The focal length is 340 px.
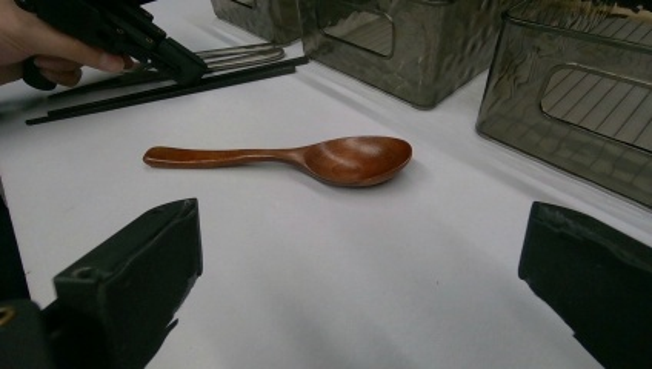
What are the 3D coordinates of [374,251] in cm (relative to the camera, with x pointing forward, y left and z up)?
(17.2, -2.5, -3.4)

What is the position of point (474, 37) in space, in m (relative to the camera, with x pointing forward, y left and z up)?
(0.239, -0.107, 0.106)

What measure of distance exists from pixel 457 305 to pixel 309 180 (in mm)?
109

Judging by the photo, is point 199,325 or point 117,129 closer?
point 199,325

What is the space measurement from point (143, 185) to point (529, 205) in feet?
0.78

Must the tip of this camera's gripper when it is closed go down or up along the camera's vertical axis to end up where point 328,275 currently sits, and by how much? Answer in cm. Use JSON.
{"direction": "down", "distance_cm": 3.9}

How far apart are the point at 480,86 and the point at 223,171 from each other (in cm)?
20.6

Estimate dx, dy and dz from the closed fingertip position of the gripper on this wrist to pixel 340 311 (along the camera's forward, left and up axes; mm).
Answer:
(40, 2, -51)

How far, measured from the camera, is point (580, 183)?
0.19 metres

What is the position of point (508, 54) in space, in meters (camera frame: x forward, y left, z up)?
(0.183, -0.101, 0.072)

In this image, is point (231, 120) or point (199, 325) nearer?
point (199, 325)

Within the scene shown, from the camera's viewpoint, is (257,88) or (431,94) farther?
(257,88)

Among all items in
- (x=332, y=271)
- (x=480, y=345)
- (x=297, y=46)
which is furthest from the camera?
(x=297, y=46)

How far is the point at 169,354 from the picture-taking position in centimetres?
14.7

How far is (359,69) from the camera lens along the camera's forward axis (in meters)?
0.28

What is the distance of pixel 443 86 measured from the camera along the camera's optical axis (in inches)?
9.66

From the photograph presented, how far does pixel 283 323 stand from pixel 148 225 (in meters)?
0.10

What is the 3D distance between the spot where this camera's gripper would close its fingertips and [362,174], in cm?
8.6

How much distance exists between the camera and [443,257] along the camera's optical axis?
165mm

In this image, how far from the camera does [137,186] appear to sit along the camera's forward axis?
0.23m

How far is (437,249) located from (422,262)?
0.036 feet

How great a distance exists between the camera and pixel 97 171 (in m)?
0.24

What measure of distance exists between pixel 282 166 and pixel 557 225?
17.3 centimetres

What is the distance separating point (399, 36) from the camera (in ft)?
0.75

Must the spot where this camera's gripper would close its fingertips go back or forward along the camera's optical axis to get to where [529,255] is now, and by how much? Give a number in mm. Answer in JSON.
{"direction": "back", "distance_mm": 32}

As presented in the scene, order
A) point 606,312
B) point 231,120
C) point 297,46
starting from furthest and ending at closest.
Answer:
point 297,46, point 231,120, point 606,312

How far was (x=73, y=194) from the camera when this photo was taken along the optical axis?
0.23m
